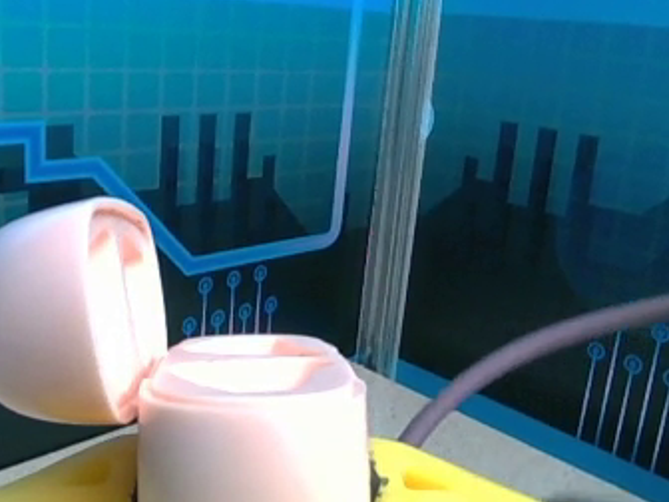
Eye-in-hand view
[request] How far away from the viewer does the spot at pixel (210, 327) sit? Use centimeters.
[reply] 79 cm.
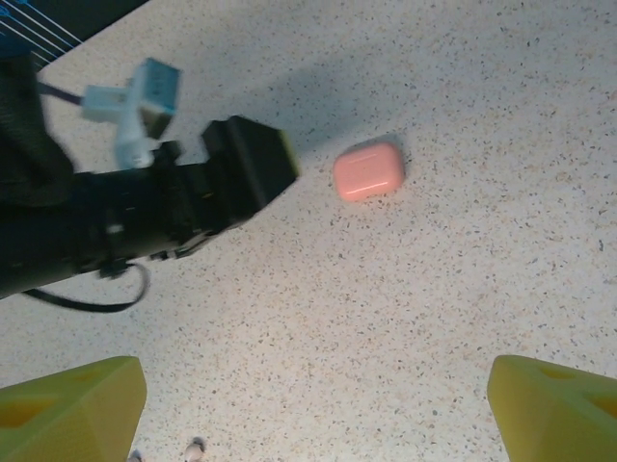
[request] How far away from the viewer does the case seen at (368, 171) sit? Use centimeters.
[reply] 32 cm.
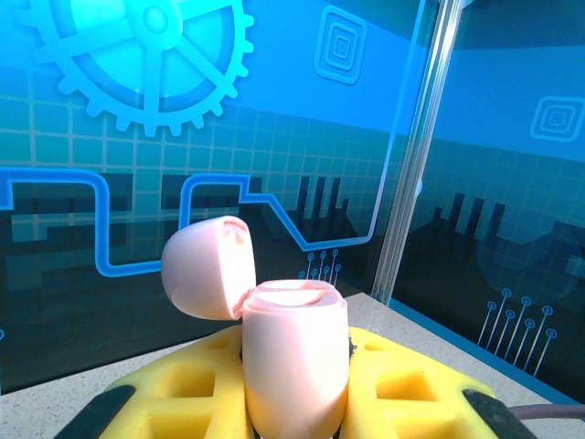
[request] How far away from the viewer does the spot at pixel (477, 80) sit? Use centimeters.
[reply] 74 cm.
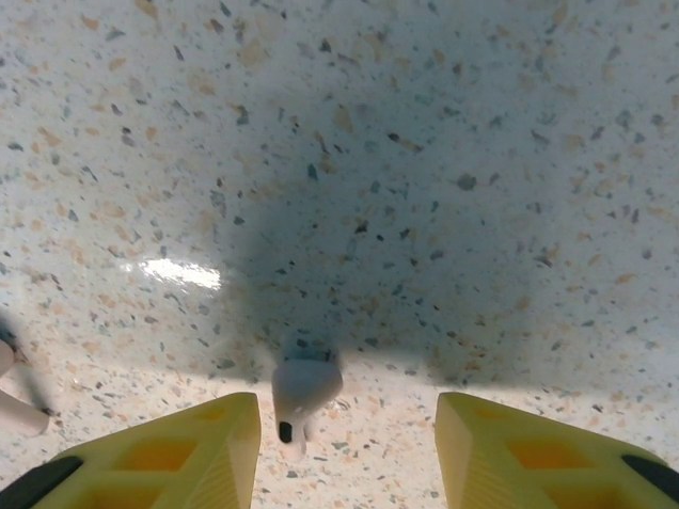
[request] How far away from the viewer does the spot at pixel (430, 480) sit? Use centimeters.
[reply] 11 cm.
